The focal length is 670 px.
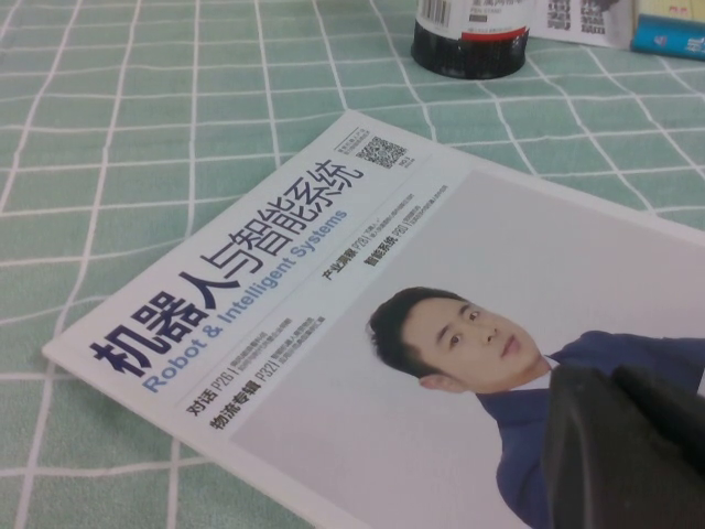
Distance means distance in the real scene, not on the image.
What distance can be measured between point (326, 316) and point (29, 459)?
119 millimetres

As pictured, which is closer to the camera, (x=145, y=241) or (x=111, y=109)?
(x=145, y=241)

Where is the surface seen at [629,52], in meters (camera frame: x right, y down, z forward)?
(0.207, -0.165, 0.509)

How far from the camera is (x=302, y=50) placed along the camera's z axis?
0.507 meters

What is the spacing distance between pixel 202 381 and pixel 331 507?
0.069m

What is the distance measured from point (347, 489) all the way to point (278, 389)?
0.047m

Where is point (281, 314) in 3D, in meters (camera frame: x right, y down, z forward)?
(-0.030, 0.018, 0.275)

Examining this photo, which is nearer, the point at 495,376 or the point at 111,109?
the point at 495,376

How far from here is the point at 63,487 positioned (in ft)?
0.750

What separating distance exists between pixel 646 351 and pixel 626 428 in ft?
0.633

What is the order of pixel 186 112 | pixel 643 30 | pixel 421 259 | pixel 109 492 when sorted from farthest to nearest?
1. pixel 643 30
2. pixel 186 112
3. pixel 421 259
4. pixel 109 492

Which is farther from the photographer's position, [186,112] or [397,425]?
[186,112]

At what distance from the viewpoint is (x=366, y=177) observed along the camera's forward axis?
1.145 feet

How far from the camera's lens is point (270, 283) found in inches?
11.37

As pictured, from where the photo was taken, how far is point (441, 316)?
0.907 feet

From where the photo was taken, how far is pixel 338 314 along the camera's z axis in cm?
27.6

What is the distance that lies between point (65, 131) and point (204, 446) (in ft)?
0.860

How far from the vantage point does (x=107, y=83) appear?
461 mm

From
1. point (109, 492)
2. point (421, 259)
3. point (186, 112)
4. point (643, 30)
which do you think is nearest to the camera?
point (109, 492)

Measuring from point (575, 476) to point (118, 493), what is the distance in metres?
0.176

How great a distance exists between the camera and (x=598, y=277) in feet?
0.971

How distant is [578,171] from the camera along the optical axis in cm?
38.3

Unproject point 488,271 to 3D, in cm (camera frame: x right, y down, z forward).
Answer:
(5.9, 0.0, 29.8)
